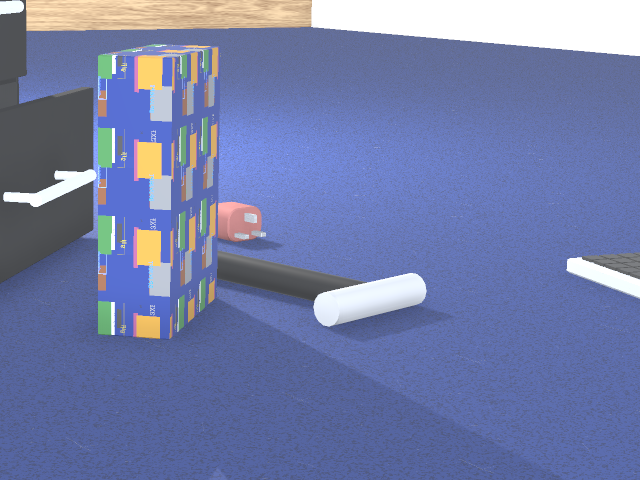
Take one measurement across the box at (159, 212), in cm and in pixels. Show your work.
Actual size ≈ 23.3 cm
Edges: (159, 44), (159, 338)
Apparent size = 338 − 44 = 294 px
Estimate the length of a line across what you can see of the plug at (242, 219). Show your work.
Actual size ≈ 3.7 cm
Edges: (242, 204), (242, 240)
Apparent size = 240 − 204 = 36 px
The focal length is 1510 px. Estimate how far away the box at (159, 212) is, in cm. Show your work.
Depth = focal length × actual size / apparent size = 1510 × 23.3 / 294 = 119.7 cm
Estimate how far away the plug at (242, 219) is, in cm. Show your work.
Depth = focal length × actual size / apparent size = 1510 × 3.7 / 36 = 155.2 cm
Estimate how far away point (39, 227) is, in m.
1.353
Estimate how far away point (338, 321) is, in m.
1.177
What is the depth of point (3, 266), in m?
1.270
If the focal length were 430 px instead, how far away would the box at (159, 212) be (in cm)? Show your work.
Depth = focal length × actual size / apparent size = 430 × 23.3 / 294 = 34.1 cm
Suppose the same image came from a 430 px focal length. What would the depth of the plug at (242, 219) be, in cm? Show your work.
Depth = focal length × actual size / apparent size = 430 × 3.7 / 36 = 44.2 cm
